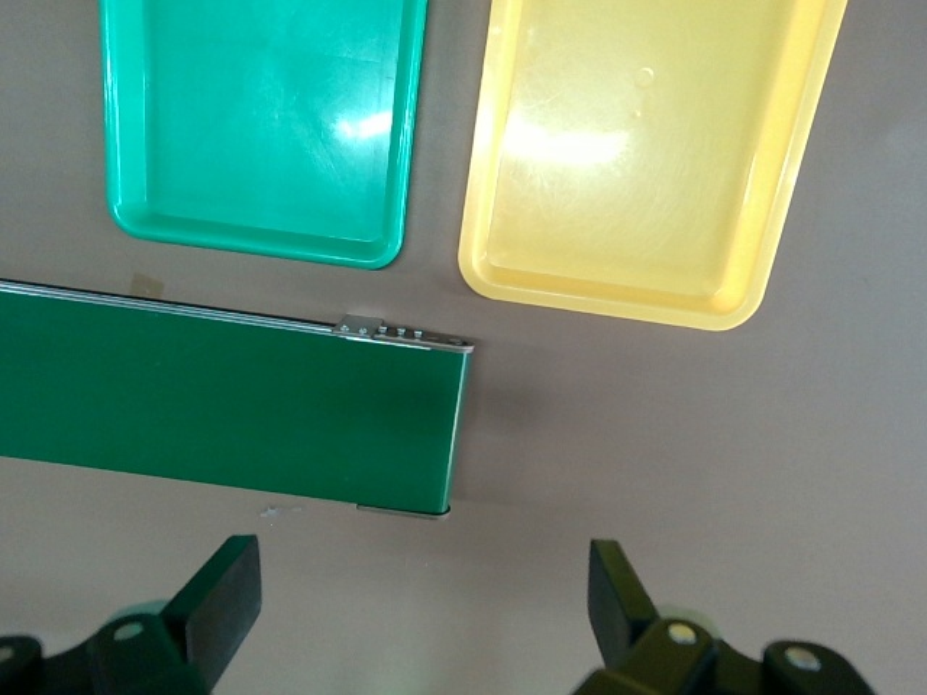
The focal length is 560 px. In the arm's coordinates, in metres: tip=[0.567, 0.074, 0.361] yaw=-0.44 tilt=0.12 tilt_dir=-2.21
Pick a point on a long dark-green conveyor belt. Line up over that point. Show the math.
Long dark-green conveyor belt: pixel (217, 393)
Going straight down, the gripper lands at: (461, 322)
Offset right in the image ≈ -0.202 m
Offset up in the image ≈ -0.047 m
Image right, in the arm's axes = (cos(yaw), sin(yaw)) = (cos(-0.44), sin(-0.44)) = (0.905, -0.426)
Image up, in the arm's axes = (-sin(yaw), cos(yaw)) = (0.426, 0.905)
Move = offset right × image right + offset up × image up = -0.202 × (0.905, -0.426) + (-0.047) × (0.426, 0.905) = (-0.203, 0.044) m
Goal = tip + move = (0.567, 0.074) + (-0.203, 0.044) = (0.364, 0.118) m
Length of the move = √((-0.203)² + 0.044²) = 0.208 m
Lined up to begin with (within 0.02 m)? 0.208 ≥ 0.02, so no
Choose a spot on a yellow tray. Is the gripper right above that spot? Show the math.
Yellow tray: pixel (653, 144)
Going straight down, the gripper lands at: (461, 322)
Offset right in the image ≈ 0.165 m
Offset up in the image ≈ 0.154 m
Image right, in the arm's axes = (cos(yaw), sin(yaw)) = (cos(-0.44), sin(-0.44)) = (0.905, -0.426)
Image up, in the arm's axes = (-sin(yaw), cos(yaw)) = (0.426, 0.905)
Move = offset right × image right + offset up × image up = 0.165 × (0.905, -0.426) + 0.154 × (0.426, 0.905) = (0.215, 0.069) m
Goal = tip + move = (0.567, 0.074) + (0.215, 0.069) = (0.782, 0.143) m
Length of the move = √(0.215² + 0.069²) = 0.226 m
Lined up (within 0.02 m)? 0.226 ≥ 0.02, so no
